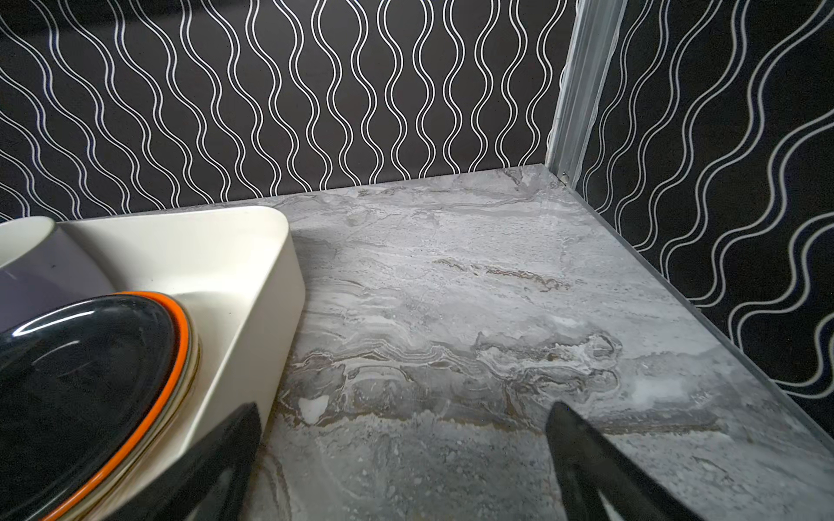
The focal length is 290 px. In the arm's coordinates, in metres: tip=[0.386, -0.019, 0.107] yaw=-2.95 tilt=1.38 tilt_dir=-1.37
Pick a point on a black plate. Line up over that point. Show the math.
Black plate: pixel (88, 359)
Going straight down, the gripper lands at: (415, 511)
Gap right in the picture ≈ -0.218 m
Gap up in the picture ≈ 0.074 m
Picture right, in the arm's axes = (cos(yaw), sin(yaw)) = (cos(-2.95), sin(-2.95)) = (-0.982, -0.190)
Picture up, in the arm's axes = (-sin(yaw), cos(yaw)) = (0.190, -0.982)
Move = gap right × picture right + gap up × picture up = -0.218 × (-0.982, -0.190) + 0.074 × (0.190, -0.982) = (0.228, -0.031) m
Target = tip + move = (0.386, -0.019) + (0.228, -0.031) = (0.614, -0.050) m
Length of the move = √(0.228² + (-0.031)²) = 0.230 m
Already lined up (within 0.02 m)? 0.230 ≥ 0.02, so no
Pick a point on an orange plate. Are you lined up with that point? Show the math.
Orange plate: pixel (178, 315)
Going straight down, the gripper lands at: (415, 511)
Gap right in the picture ≈ -0.167 m
Gap up in the picture ≈ 0.102 m
Picture right, in the arm's axes = (cos(yaw), sin(yaw)) = (cos(-2.95), sin(-2.95)) = (-0.982, -0.190)
Picture up, in the arm's axes = (-sin(yaw), cos(yaw)) = (0.190, -0.982)
Move = gap right × picture right + gap up × picture up = -0.167 × (-0.982, -0.190) + 0.102 × (0.190, -0.982) = (0.183, -0.068) m
Target = tip + move = (0.386, -0.019) + (0.183, -0.068) = (0.569, -0.087) m
Length of the move = √(0.183² + (-0.068)²) = 0.195 m
Lined up (within 0.02 m)? 0.195 ≥ 0.02, so no
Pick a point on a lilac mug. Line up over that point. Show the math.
Lilac mug: pixel (65, 272)
Going straight down, the gripper lands at: (415, 511)
Gap right in the picture ≈ -0.275 m
Gap up in the picture ≈ 0.138 m
Picture right, in the arm's axes = (cos(yaw), sin(yaw)) = (cos(-2.95), sin(-2.95)) = (-0.982, -0.190)
Picture up, in the arm's axes = (-sin(yaw), cos(yaw)) = (0.190, -0.982)
Move = gap right × picture right + gap up × picture up = -0.275 × (-0.982, -0.190) + 0.138 × (0.190, -0.982) = (0.296, -0.083) m
Target = tip + move = (0.386, -0.019) + (0.296, -0.083) = (0.682, -0.102) m
Length of the move = √(0.296² + (-0.083)²) = 0.307 m
Already lined up (within 0.02 m)? 0.307 ≥ 0.02, so no
